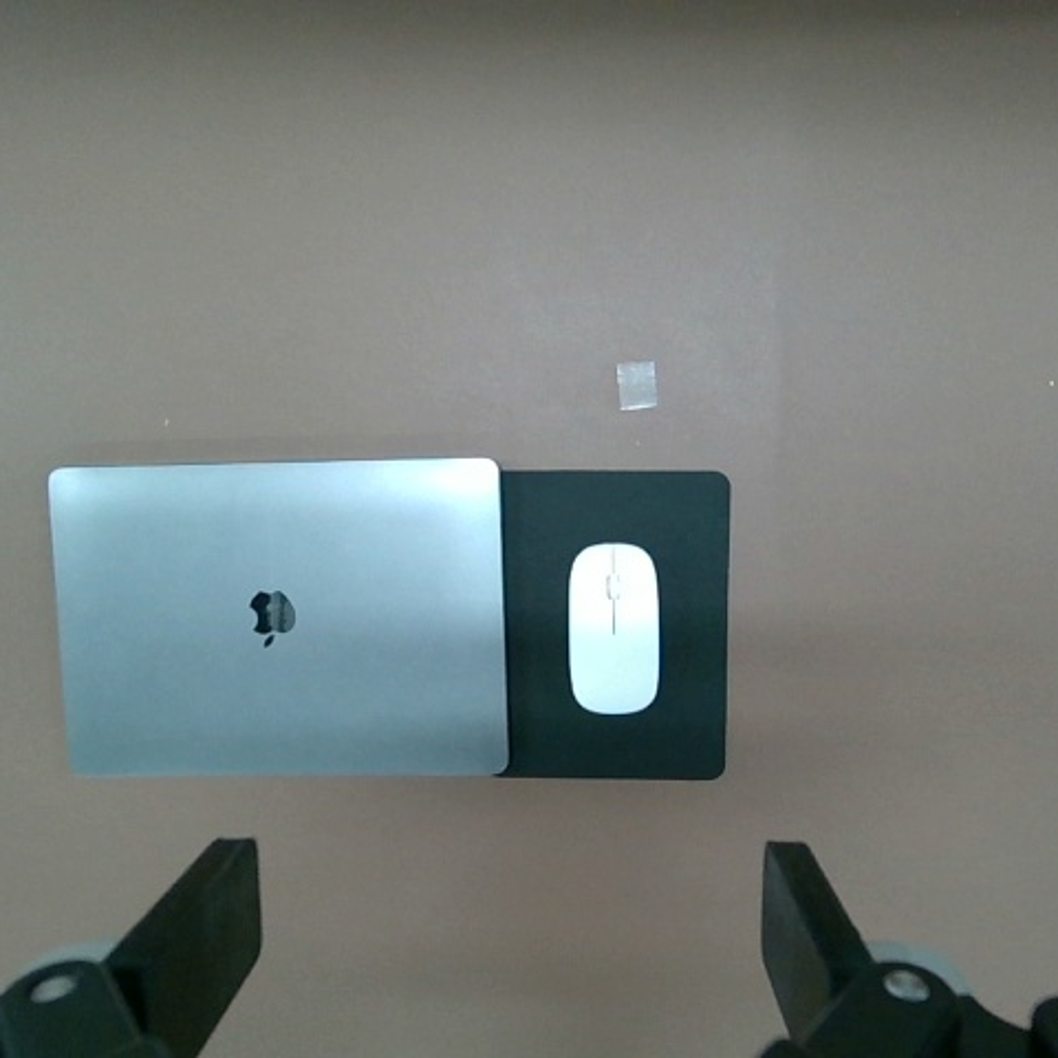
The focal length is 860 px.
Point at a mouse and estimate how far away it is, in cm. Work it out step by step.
Pixel: (611, 574)
Opposite edges: (613, 543), (613, 713)
Span in pixels = 713 - 543 = 170 px
Actual span ≈ 11.3 cm
Distance from the camera = focal length * actual span / span in pixels = 860 * 11.3 / 170 = 57.2 cm
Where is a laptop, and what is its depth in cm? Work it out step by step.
Pixel: (274, 618)
Opposite edges: (61, 626), (504, 615)
Span in pixels = sqrt((504 - 61)^2 + (626 - 615)^2) = 443 px
Actual span ≈ 29.8 cm
Distance from the camera = focal length * actual span / span in pixels = 860 * 29.8 / 443 = 57.9 cm
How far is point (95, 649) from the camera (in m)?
0.569
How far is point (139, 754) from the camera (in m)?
0.577
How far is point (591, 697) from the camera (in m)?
0.570
